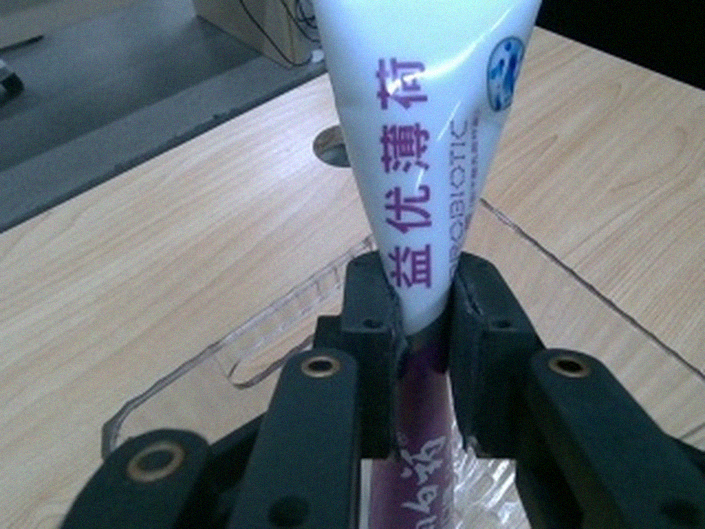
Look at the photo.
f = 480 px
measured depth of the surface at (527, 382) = 7.2 cm
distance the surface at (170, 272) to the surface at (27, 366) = 8.1 cm
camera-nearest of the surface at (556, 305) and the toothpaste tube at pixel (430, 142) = the toothpaste tube at pixel (430, 142)
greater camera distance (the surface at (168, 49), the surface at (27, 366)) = the surface at (168, 49)
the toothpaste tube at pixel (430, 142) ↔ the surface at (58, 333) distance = 24.1 cm
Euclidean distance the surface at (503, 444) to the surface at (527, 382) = 1.5 cm
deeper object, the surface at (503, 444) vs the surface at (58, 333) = the surface at (58, 333)
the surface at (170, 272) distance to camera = 27.1 cm
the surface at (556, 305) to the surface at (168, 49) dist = 179.1 cm
